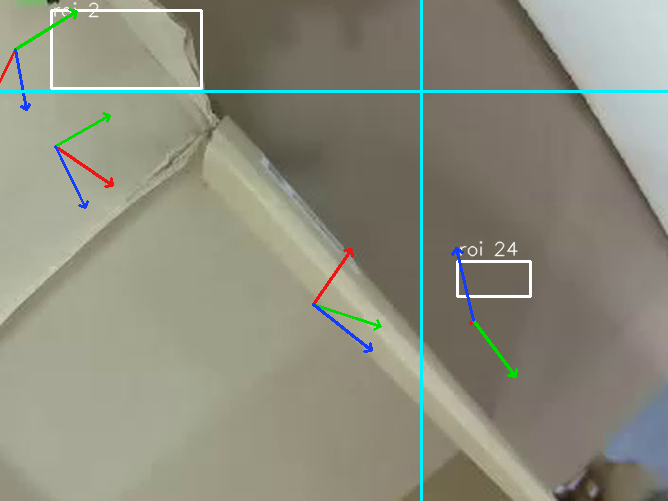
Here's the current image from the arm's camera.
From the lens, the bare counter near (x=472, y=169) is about 0.321 m away.
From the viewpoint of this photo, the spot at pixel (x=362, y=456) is 0.338 m away.
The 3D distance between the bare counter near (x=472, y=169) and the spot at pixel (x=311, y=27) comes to 0.101 m.
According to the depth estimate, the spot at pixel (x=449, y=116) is 0.314 m from the camera.
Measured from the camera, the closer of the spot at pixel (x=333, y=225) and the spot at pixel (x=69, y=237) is the spot at pixel (x=69, y=237).
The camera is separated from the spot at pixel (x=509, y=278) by 0.334 m.
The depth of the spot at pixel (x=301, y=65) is 0.299 m.
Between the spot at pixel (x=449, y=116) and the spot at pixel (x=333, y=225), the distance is 0.074 m.
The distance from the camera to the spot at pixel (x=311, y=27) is 0.296 m.
